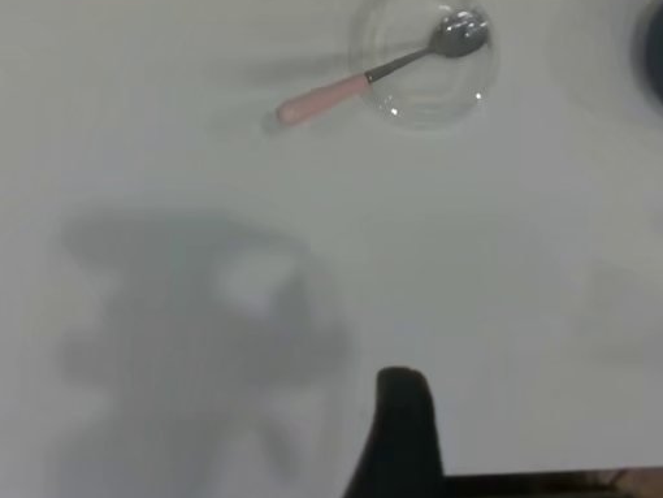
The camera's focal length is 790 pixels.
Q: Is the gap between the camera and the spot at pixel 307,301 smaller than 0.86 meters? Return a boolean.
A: True
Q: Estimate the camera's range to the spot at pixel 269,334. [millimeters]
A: Depth: 472 millimeters.
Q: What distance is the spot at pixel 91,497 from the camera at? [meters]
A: Looks like 0.458 meters.
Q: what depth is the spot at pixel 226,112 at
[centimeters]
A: 47.0 centimeters from the camera.
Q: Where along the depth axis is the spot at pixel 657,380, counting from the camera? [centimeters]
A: Approximately 50.5 centimeters.
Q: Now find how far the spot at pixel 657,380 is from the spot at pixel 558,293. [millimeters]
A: The distance is about 84 millimeters.
